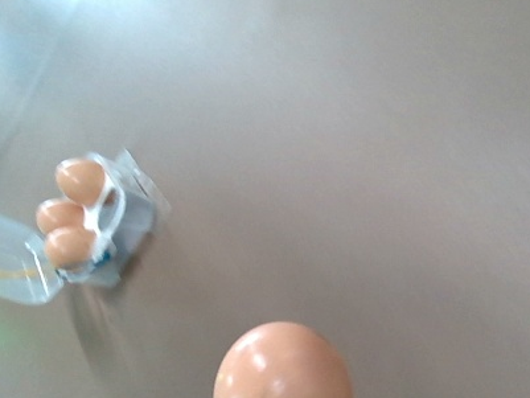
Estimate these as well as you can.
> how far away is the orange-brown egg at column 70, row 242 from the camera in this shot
Approximately 43.4 cm.
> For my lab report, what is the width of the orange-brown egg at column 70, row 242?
Approximately 4.0 cm.
